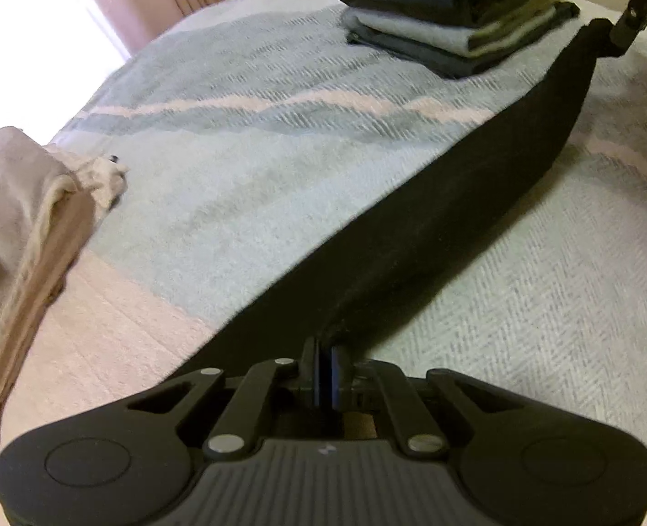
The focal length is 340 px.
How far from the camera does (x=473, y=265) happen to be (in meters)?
0.204

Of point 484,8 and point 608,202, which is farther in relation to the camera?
point 484,8

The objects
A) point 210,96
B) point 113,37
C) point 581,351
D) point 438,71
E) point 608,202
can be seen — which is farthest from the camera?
point 113,37

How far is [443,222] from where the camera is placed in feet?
0.638

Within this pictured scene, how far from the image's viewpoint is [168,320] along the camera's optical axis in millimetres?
268

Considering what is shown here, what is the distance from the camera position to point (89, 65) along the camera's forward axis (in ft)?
3.859

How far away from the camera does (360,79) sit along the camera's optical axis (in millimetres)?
356

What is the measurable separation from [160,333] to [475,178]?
0.270m

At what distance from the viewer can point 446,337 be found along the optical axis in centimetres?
18.8

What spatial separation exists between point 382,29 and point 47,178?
487 mm

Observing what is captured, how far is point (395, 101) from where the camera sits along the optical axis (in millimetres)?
320

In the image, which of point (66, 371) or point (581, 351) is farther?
point (66, 371)

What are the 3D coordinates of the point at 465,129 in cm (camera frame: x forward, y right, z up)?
(27.7, 13.0, 12.3)

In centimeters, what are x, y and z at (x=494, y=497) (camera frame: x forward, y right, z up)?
(4.3, 2.9, -4.0)

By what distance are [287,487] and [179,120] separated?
0.513 metres

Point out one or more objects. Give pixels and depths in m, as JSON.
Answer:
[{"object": "herringbone blanket", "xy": [564, 339], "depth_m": 0.161}, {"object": "long black garment", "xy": [449, 229], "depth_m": 0.197}]

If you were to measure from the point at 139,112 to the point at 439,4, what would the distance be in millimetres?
535

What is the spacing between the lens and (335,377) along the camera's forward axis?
0.330 ft
